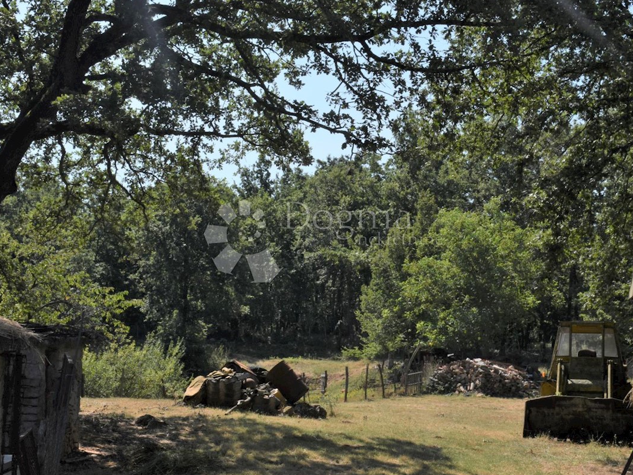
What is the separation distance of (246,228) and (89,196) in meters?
31.8

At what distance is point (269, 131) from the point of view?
1363cm

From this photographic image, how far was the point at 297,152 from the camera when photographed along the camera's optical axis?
12.8m

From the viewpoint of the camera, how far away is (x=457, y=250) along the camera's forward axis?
3156 cm

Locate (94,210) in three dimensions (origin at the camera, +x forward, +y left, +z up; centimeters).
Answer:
(1659, 531, 64)

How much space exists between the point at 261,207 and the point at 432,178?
14840 mm

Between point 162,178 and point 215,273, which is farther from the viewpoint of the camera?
point 215,273

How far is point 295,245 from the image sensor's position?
2411 inches

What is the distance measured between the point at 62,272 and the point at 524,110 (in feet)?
40.5

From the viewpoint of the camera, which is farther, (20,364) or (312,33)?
(312,33)

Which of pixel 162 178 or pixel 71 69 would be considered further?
pixel 162 178

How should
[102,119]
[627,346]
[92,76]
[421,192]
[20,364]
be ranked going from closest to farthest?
[20,364] < [102,119] < [92,76] < [627,346] < [421,192]

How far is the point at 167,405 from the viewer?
59.5 feet

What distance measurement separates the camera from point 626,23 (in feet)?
38.7

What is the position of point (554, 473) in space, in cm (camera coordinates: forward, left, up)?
(1031, -356, -353)

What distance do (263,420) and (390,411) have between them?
535cm

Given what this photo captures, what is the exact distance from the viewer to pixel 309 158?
12.5m

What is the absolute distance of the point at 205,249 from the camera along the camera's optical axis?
43.3 m

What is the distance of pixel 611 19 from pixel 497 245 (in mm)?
21753

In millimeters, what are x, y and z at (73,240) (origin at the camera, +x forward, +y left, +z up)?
(17387, 6078, -75)

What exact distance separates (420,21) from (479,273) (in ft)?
71.7

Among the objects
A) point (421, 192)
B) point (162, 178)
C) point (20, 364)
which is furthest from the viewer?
point (421, 192)

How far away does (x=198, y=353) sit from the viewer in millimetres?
41065
